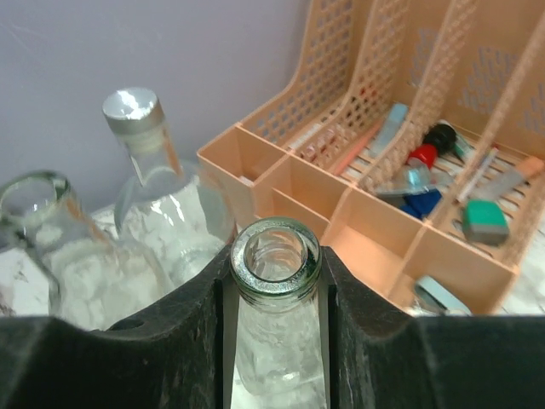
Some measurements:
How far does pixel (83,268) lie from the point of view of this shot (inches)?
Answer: Around 6.9 in.
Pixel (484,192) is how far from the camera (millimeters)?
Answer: About 440 mm.
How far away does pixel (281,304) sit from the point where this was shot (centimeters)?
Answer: Around 12.4 cm.
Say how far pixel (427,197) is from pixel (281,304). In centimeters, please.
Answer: Roughly 32.6 cm.
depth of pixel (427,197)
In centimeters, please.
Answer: Depth: 40.0 cm.
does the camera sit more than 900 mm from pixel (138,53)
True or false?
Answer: false
